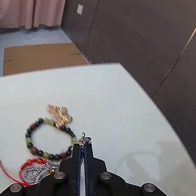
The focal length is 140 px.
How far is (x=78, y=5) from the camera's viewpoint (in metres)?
1.117

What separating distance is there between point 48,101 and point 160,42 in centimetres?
59.7

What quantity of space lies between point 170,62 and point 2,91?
0.629m

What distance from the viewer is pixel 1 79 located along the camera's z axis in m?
0.209

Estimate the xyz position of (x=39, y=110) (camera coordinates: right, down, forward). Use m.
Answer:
(-0.085, 0.018, 0.193)

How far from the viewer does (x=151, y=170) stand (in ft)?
0.589

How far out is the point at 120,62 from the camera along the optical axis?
846 mm

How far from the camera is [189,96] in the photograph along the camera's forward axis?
0.508 m

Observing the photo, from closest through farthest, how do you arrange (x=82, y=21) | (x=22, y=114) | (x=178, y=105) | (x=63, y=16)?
(x=22, y=114), (x=178, y=105), (x=82, y=21), (x=63, y=16)

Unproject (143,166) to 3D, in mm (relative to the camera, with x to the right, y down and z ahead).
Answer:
(69, 97, 180)

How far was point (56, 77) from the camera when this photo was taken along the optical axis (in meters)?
0.252

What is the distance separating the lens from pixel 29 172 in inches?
5.10

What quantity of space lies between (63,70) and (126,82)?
136 mm

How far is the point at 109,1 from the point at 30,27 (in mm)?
935

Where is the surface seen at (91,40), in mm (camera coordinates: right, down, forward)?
(-39, -463, 1057)

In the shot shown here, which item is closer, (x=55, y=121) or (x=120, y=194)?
(x=120, y=194)

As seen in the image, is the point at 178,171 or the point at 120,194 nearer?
the point at 120,194

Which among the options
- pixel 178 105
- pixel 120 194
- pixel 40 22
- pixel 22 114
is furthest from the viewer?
pixel 40 22

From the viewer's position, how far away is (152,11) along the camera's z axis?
572mm

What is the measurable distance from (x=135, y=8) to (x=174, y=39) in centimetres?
29.6

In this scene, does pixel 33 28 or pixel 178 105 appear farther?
pixel 33 28

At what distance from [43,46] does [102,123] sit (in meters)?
1.194

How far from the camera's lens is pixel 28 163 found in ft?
0.444
